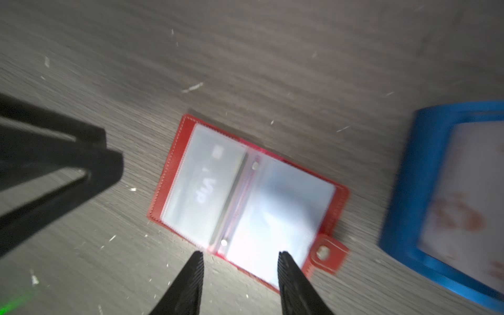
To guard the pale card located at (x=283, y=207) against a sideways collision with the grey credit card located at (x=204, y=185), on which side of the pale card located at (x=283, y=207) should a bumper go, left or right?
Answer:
Left
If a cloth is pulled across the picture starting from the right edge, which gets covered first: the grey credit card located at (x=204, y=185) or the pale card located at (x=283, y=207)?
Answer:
The pale card
